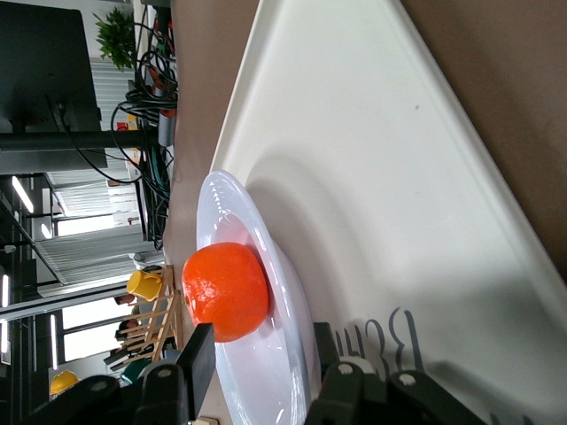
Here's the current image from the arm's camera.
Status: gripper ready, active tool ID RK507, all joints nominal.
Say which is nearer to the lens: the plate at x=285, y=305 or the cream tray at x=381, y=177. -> the cream tray
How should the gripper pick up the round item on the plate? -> Grip it gently around its sides.
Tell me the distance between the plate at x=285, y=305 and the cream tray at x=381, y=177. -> 7.3 cm
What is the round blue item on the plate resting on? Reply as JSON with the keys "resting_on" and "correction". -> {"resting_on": "the plate", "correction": "the round item is orange-red, not blue"}
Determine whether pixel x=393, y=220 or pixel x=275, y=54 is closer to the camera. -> pixel x=393, y=220
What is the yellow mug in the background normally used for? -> It is normally used for holding drinks.
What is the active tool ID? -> The active tool ID is RK507.
